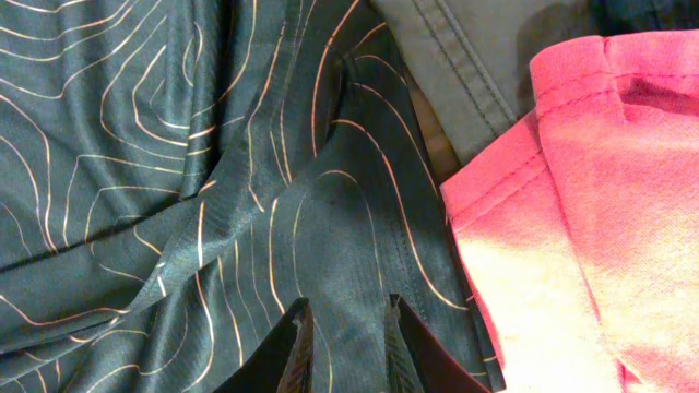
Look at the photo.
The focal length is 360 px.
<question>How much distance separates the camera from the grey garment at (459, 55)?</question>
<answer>12.7 centimeters.</answer>
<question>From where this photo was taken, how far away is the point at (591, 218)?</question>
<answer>11.4 centimeters.</answer>
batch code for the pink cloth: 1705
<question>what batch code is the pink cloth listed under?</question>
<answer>The pink cloth is listed under batch code 1705.</answer>
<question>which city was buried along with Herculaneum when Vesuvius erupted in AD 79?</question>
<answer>Pompeii</answer>
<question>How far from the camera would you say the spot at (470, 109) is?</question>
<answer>12.9 centimeters.</answer>
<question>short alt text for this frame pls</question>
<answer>Gripper above crumpled fabrics</answer>
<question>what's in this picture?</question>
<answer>A dark gripper is over a rumpled dark cloth with thin wavy lines, with a bright pink cloth and some grey fabric beside it.</answer>
